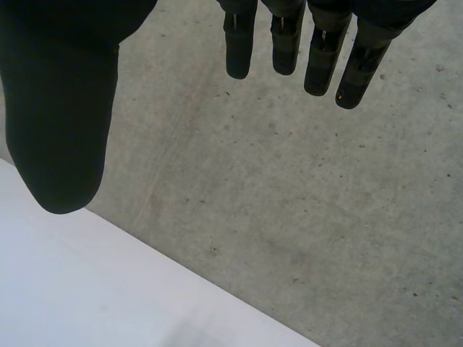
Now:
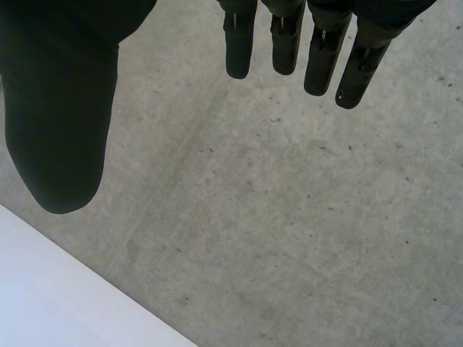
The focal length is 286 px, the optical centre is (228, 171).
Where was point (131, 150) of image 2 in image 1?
[143, 102]
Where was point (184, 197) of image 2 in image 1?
[203, 147]
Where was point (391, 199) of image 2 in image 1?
[431, 129]
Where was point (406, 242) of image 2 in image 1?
[448, 175]
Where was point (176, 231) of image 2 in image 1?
[198, 182]
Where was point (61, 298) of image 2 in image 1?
[91, 253]
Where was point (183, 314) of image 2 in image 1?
[212, 264]
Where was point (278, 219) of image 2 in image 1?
[304, 161]
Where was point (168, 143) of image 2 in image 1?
[181, 90]
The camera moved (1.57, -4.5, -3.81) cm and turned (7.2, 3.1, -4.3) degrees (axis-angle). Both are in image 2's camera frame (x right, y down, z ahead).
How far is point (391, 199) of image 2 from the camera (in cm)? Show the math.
In image 1: (431, 129)
Lens distortion: small
Without the rotation = (431, 129) rotated by (-7.2, -3.1, 4.3) degrees = (408, 180)
Parallax in y = 180 - 199 = -19 px
Pixels from centre = 180 - 171 = 9 px
Depth = (focal length × move down - pixels from centre × move ahead) / parallax = (286 × (-4.5) - 9 × (-3.81)) / (-19) = (-1287 - (-34.29)) / (-19) = -1252.71 / (-19) = 65.9 cm
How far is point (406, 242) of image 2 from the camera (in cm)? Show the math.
In image 1: (448, 175)
Lens distortion: small
Without the rotation = (448, 175) rotated by (-7.2, -3.1, 4.3) degrees = (425, 226)
Parallax in x = 425 - 406 = 19 px
Pixels from centre = 425 - 228 = 197 px
Depth = (focal length × move right - pixels from centre × move ahead) / parallax = (286 × 1.57 - 197 × (-3.81)) / 19 = (449.02 - (-750.57)) / 19 = 1199.59 / 19 = 63.1 cm
